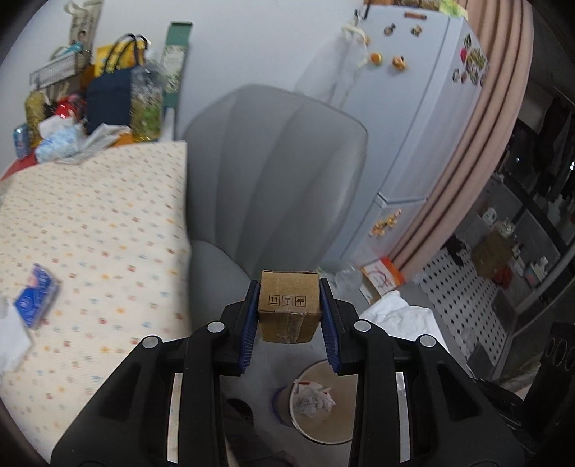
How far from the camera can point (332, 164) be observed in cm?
36.3

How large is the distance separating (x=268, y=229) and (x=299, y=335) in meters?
0.384

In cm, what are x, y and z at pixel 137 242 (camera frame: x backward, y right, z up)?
(-23.3, -19.1, -1.6)

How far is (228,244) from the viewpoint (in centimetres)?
61.9

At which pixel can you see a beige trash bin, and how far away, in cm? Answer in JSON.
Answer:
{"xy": [318, 406], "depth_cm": 53.9}

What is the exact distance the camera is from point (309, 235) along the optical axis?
372 mm

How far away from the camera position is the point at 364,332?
7.2 centimetres

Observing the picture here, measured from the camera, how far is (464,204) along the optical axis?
843 millimetres

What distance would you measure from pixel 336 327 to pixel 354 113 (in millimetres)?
989

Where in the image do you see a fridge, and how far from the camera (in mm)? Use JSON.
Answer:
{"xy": [413, 126], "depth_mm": 635}

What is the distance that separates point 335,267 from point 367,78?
840 millimetres

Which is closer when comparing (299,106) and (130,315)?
(130,315)

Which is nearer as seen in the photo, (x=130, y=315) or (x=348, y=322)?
(x=348, y=322)

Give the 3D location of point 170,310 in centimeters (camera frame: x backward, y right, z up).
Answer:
(-19.2, -12.0, -8.2)

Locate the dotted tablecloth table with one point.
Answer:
[90,234]

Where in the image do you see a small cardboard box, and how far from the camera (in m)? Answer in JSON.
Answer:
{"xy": [289, 305], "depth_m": 0.104}

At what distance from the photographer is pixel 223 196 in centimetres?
55.8

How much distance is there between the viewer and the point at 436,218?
993 mm

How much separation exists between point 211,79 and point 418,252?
4.497ft

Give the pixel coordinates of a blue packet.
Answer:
[36, 296]

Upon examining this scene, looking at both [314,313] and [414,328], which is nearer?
[314,313]

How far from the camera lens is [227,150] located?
0.511m

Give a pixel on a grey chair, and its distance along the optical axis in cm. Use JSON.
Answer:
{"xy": [273, 180], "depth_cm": 47.2}
